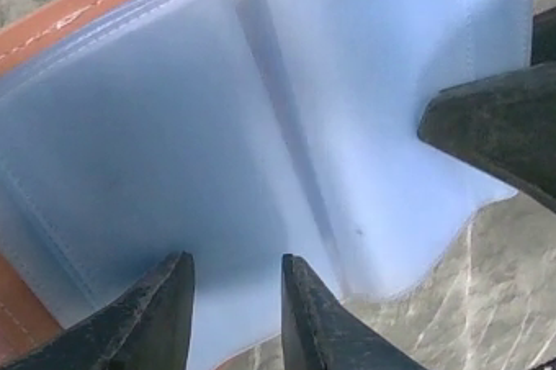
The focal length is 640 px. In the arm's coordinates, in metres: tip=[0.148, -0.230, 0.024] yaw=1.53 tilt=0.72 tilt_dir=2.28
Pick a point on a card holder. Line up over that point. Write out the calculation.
Card holder: pixel (226, 121)
Where the gripper would land: (247, 259)
Error right in the picture ≈ -0.004 m
Error up in the picture ≈ 0.036 m
Picture right, in the arm's axes = (cos(yaw), sin(yaw)) = (cos(1.53), sin(1.53)) = (0.041, 0.999)
Picture up, in the arm's axes = (-sin(yaw), cos(yaw)) = (-0.999, 0.041)
Move = error right * picture right + error up * picture up = -0.004 * (0.041, 0.999) + 0.036 * (-0.999, 0.041) = (-0.036, -0.003) m
New position = tip + move = (0.148, -0.230) + (-0.036, -0.003) = (0.112, -0.233) m
Length of the move = sqrt((-0.036)^2 + (-0.003)^2) = 0.036 m
Lined up before the move (within 0.02 m)? 0.036 >= 0.02, so no
